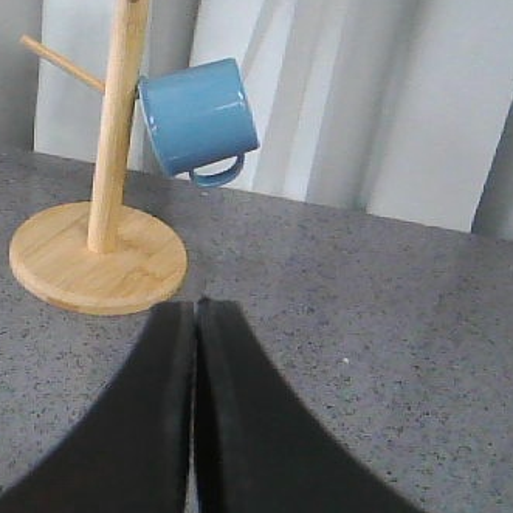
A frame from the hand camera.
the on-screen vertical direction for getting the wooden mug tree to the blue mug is up
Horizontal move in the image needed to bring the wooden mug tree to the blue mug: right.
